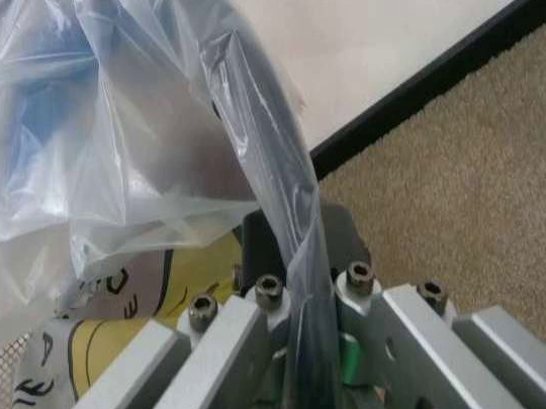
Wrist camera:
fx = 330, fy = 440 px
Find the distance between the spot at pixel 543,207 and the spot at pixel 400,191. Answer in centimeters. 15.2 cm or so.
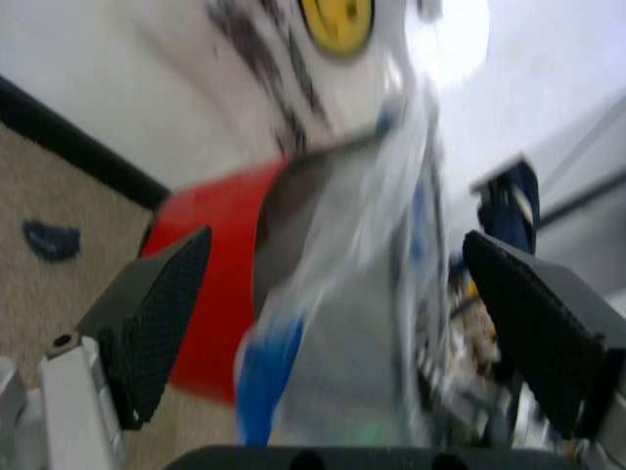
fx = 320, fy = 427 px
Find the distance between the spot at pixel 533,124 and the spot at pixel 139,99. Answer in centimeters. 71.5 cm or so.
